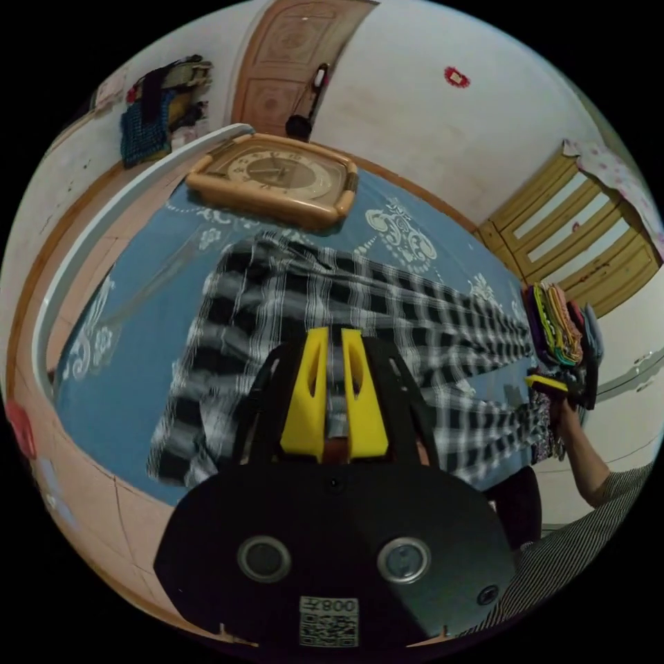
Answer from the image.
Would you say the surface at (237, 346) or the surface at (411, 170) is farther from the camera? The farther one is the surface at (411, 170).
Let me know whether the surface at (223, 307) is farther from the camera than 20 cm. yes
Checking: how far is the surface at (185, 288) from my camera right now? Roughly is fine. The depth is 28 cm.
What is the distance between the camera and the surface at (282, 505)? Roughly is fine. I'd estimate 4 cm.
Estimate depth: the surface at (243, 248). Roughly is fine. The camera is 28 cm from the surface at (243, 248).
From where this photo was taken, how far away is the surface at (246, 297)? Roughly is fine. 28 cm, roughly.
